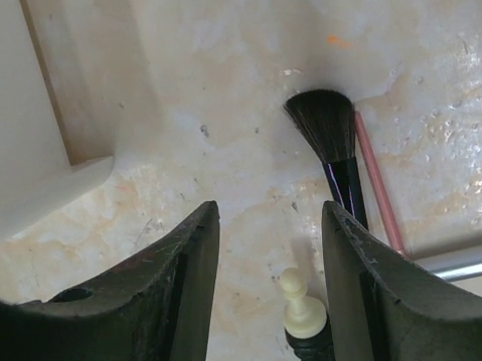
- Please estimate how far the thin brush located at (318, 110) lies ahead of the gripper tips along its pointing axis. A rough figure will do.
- 5 centimeters
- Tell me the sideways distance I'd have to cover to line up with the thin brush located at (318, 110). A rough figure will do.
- Right 2 centimeters
